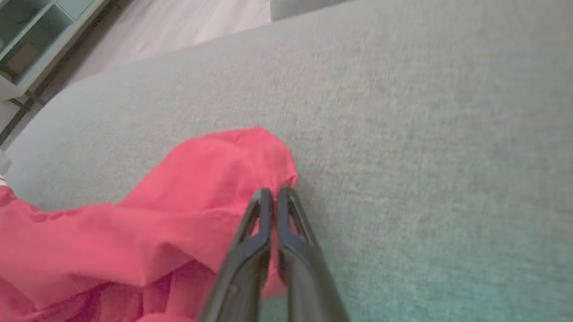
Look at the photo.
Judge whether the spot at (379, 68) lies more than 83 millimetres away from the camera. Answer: Yes
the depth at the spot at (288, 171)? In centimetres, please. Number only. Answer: 13.4
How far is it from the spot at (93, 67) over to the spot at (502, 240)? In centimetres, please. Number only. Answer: 210.4
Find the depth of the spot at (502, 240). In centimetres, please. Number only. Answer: 11.0
